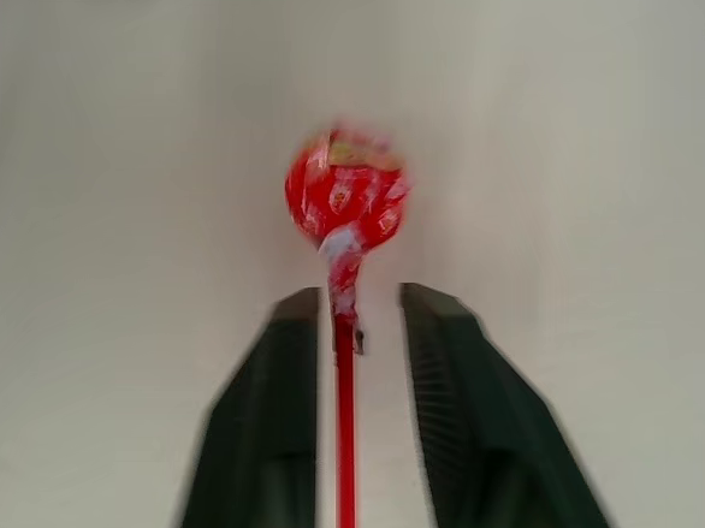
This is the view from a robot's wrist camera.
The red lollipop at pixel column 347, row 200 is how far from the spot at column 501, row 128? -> 5.5 cm
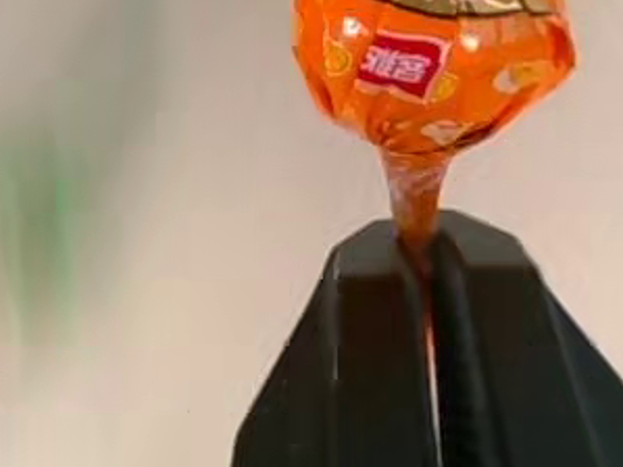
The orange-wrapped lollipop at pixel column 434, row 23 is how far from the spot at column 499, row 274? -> 2.7 cm
